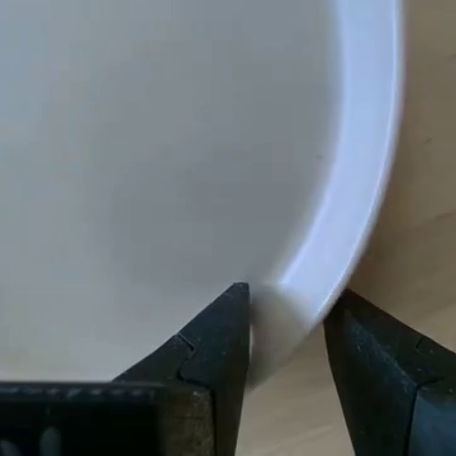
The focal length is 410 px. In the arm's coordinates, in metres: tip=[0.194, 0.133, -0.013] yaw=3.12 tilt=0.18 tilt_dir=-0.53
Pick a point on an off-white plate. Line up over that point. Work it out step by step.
Off-white plate: at (120, 152)
Where the gripper would land: (292, 303)
Offset right in the image ≈ -0.045 m
Offset up in the image ≈ 0.039 m
Image right, in the arm's axes = (cos(yaw), sin(yaw)) = (cos(3.12), sin(3.12)) = (-1.000, 0.022)
Image up, in the arm's axes = (-sin(yaw), cos(yaw)) = (-0.022, -1.000)
Move = offset right × image right + offset up × image up = -0.045 × (-1.000, 0.022) + 0.039 × (-0.022, -1.000) = (0.044, -0.040) m
Target = tip + move = (0.194, 0.133) + (0.044, -0.040) = (0.238, 0.093) m
Length of the move = √(0.044² + (-0.040)²) = 0.059 m
Lined up before the move (within 0.02 m)? 0.059 ≥ 0.02, so no
